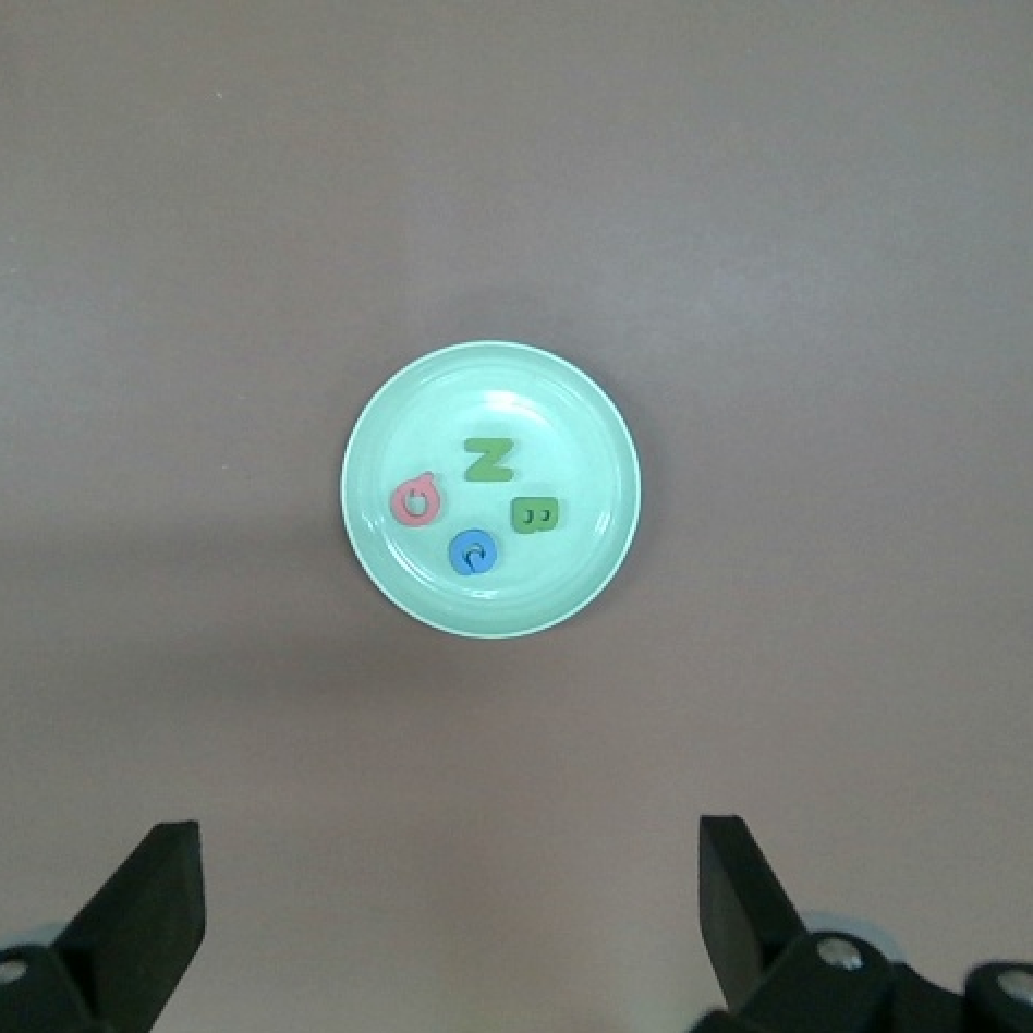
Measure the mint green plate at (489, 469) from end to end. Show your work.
True size: about 19.7 cm
Edges: (343, 490), (639, 490)
Size in pixels = 639 - 343 = 296 px
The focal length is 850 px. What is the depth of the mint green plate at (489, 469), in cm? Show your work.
Distance from the camera = focal length * true size / size in pixels = 850 * 19.7 / 296 = 56.6 cm
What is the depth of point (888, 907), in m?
0.622
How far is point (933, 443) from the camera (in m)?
0.570
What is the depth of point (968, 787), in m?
0.607
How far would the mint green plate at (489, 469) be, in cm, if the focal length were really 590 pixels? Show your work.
Distance from the camera = focal length * true size / size in pixels = 590 * 19.7 / 296 = 39.3 cm
